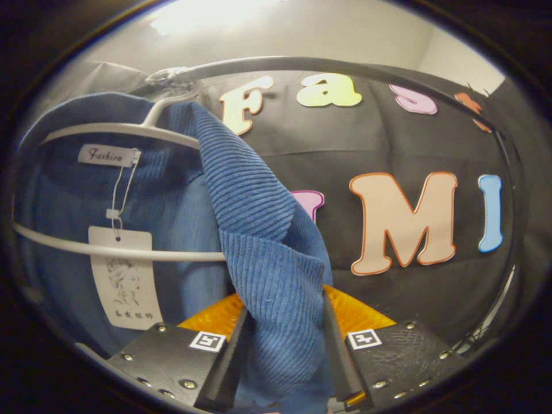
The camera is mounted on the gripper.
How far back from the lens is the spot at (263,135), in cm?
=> I'd estimate 58.4 cm.
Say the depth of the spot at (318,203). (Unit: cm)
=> I'd estimate 47.6 cm.
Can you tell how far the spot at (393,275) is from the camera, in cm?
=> That's 39.1 cm.
